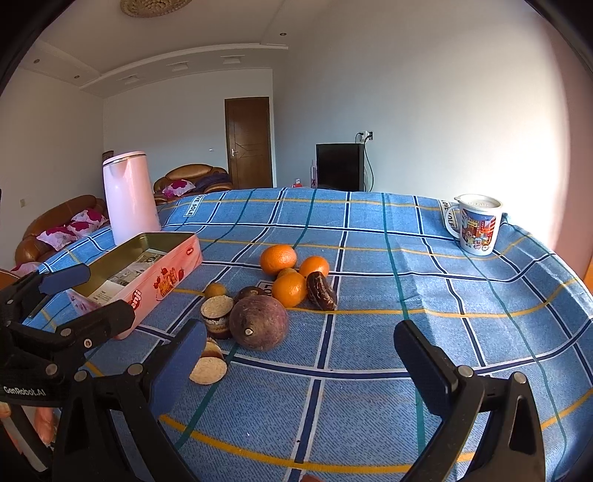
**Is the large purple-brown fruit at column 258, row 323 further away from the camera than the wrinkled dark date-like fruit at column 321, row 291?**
no

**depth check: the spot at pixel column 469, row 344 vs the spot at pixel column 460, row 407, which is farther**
the spot at pixel column 469, row 344

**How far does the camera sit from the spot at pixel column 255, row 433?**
about 11.6 cm

